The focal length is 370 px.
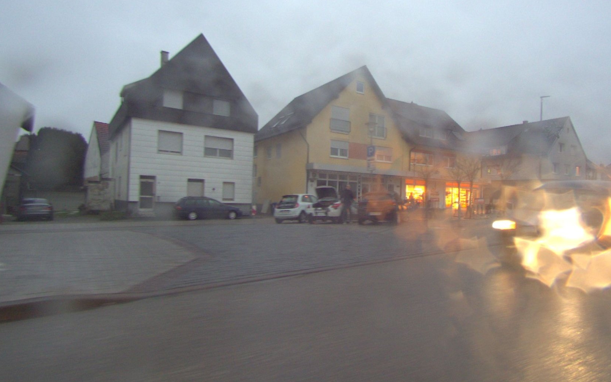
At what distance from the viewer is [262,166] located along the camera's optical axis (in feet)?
120

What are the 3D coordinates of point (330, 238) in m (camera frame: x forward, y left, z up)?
(9.57, -0.66, -1.19)

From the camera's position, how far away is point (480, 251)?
828 centimetres

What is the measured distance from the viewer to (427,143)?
36802 millimetres

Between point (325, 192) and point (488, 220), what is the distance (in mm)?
7726

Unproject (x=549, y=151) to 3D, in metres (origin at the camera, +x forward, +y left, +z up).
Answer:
(47.40, -33.03, 5.10)

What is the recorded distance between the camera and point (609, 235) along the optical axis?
794 cm

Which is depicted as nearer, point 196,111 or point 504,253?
point 504,253

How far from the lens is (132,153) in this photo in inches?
974

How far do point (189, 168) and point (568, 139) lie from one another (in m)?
51.5

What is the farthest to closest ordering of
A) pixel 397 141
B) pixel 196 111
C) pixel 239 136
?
pixel 397 141
pixel 239 136
pixel 196 111

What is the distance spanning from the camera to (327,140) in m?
31.0

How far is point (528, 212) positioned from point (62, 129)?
53524mm

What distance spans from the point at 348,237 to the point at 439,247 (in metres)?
2.35

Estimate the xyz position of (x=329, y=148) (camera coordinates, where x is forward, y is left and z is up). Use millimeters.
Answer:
(31164, -2074, 3485)

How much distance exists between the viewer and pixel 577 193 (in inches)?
312

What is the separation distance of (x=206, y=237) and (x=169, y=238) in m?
0.83

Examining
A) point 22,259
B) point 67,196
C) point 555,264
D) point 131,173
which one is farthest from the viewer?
point 67,196

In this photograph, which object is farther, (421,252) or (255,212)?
(255,212)

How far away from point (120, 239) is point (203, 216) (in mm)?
15494

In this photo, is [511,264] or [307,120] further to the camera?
[307,120]

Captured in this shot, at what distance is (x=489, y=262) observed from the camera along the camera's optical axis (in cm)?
731

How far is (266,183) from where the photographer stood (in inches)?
1440
